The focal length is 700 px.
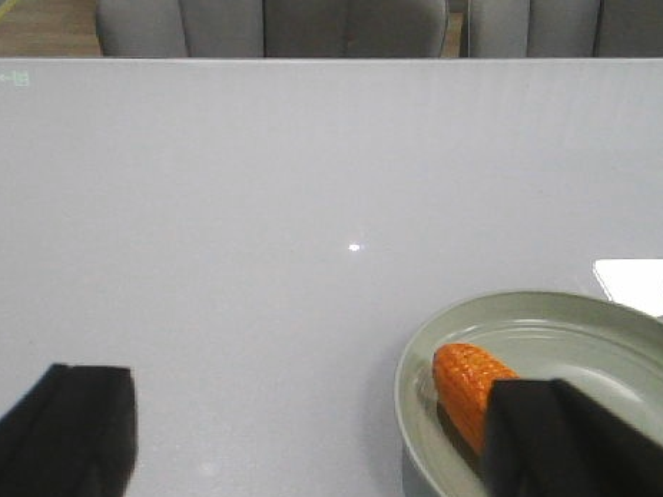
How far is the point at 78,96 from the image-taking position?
2.403ft

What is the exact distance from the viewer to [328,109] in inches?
28.86

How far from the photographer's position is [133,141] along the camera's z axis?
2.169 feet

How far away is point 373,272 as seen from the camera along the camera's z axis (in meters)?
0.509

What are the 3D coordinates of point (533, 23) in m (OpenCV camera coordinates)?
(0.316, -0.352, 1.117)

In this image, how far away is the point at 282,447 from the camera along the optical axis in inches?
14.95

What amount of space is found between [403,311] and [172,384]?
0.159 meters

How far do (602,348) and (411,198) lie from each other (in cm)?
21.3

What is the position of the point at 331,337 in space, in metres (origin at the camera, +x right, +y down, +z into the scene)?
(0.000, 0.057, 0.452)

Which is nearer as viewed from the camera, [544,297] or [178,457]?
[178,457]

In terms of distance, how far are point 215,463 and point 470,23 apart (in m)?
0.841

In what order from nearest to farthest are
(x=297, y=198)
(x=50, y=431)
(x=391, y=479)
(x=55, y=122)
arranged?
1. (x=50, y=431)
2. (x=391, y=479)
3. (x=297, y=198)
4. (x=55, y=122)

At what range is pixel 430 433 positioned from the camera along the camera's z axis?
37.8 cm

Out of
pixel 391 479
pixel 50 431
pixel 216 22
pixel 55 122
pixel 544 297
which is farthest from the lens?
pixel 216 22

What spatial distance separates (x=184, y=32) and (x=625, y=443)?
1046 millimetres

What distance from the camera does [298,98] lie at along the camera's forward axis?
0.754 metres

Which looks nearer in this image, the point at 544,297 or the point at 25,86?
the point at 544,297

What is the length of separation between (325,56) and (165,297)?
0.716 meters

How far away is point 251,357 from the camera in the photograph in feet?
1.425

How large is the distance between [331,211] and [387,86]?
26.6cm

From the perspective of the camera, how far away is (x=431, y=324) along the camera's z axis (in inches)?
16.58

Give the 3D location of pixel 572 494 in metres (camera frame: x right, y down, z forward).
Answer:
(0.028, 0.029, 0.084)

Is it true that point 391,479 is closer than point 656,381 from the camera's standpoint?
Yes
